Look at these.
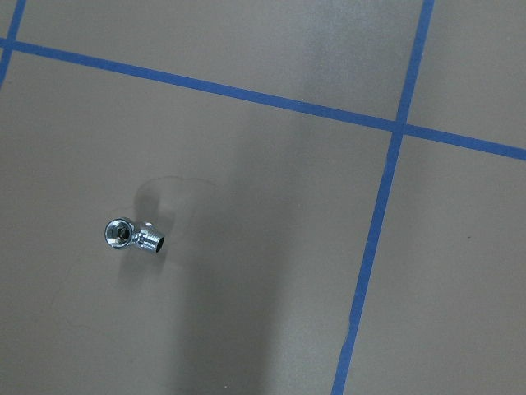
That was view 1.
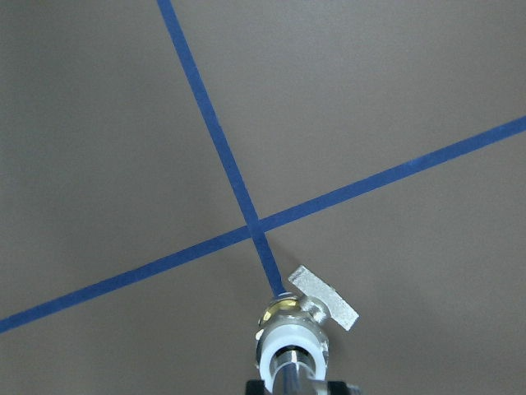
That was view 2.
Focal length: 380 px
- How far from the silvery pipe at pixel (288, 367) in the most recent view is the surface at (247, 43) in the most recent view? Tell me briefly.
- Roughly 23 centimetres.
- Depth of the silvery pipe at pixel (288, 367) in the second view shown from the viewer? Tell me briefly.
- Somewhere near 19 centimetres.
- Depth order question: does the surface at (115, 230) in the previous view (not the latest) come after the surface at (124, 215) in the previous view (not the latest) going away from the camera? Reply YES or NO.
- NO
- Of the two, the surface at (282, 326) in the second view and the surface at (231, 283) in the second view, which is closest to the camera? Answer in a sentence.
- I'd say the surface at (282, 326) in the second view.
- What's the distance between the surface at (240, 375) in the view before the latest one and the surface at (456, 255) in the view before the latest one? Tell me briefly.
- Straight line: 23 centimetres.
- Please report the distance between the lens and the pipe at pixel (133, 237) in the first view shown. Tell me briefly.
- About 32 centimetres.
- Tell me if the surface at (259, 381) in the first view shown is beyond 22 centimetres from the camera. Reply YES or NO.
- YES
